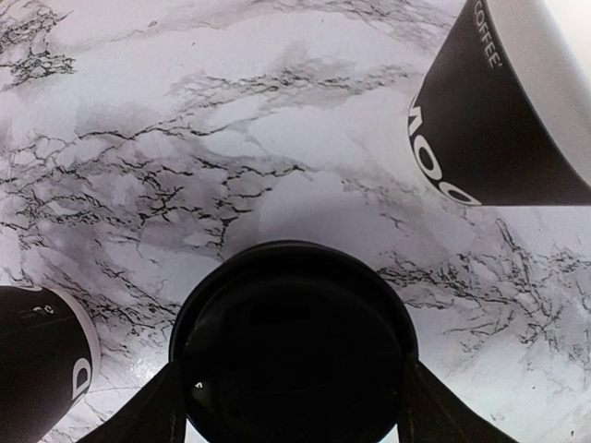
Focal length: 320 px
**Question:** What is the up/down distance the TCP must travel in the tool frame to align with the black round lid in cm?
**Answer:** 1.6 cm up

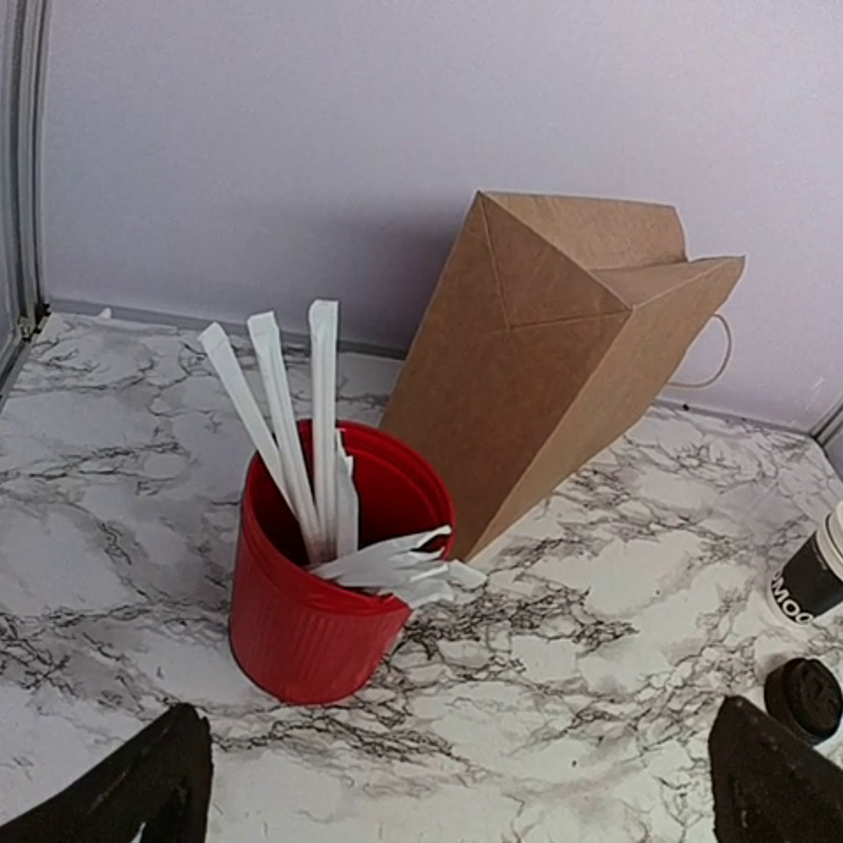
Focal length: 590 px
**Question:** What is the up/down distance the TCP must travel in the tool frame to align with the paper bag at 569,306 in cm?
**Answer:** 1.9 cm up

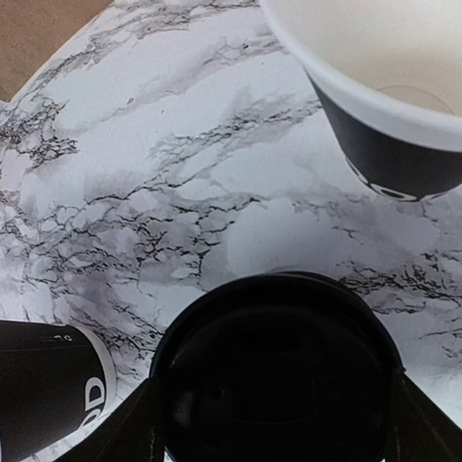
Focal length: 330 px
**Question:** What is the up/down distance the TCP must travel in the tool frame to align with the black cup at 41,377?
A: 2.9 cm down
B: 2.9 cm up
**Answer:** A

